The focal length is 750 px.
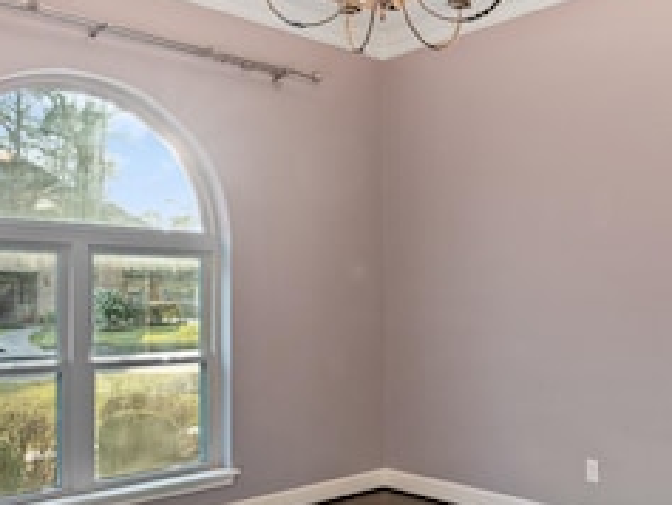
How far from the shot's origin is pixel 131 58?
4031mm

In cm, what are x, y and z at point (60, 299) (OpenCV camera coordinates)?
(-132, 25, 387)

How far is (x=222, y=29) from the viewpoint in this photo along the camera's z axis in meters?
4.36

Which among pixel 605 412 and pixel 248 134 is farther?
pixel 248 134

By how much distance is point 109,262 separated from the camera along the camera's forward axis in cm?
403

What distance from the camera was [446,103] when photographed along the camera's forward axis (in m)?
4.65

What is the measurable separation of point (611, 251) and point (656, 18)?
115 cm

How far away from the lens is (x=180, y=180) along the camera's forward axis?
4.30m

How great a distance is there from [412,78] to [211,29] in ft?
4.27

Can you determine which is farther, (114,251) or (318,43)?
(318,43)

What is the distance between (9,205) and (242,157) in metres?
1.23

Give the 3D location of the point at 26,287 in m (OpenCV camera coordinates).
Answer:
(-1.45, 0.19, 3.79)

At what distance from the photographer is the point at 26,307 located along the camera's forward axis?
149 inches

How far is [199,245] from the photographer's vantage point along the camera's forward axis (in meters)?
4.32

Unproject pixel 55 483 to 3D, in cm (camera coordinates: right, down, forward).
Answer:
(-135, 115, 379)

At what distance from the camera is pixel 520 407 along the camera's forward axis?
4.13m

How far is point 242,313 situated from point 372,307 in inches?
38.6

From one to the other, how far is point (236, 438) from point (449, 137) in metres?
2.20

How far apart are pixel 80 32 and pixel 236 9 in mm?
897

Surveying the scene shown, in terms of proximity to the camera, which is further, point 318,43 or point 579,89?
point 318,43

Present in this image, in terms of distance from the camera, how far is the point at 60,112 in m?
3.92
